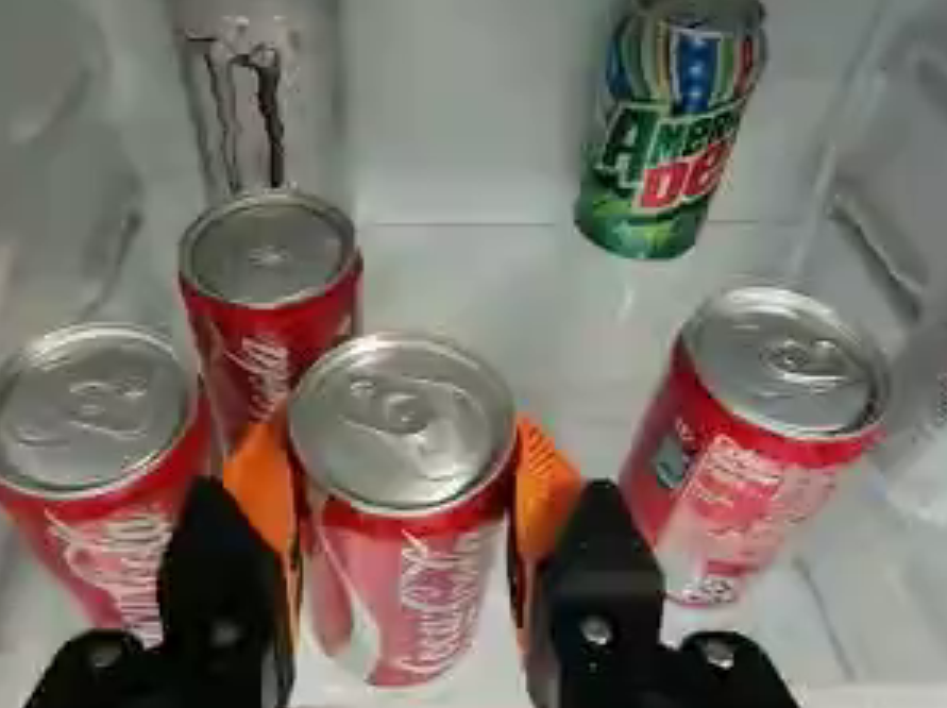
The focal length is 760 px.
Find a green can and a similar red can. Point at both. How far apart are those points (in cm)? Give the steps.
Green can: at (683, 59), depth ≈ 31.0 cm
Similar red can: at (770, 400), depth ≈ 20.1 cm
Offset in the image plane ≈ 13.0 cm
Depth offset = 31.0 - 20.1 = 10.9 cm
Distance = √(offset in the image plane² + depth offset²) = √(13.0² + 10.9²) = 17.0 cm
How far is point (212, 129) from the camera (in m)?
0.293
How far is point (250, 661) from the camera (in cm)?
12.3
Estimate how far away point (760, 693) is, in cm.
11.6
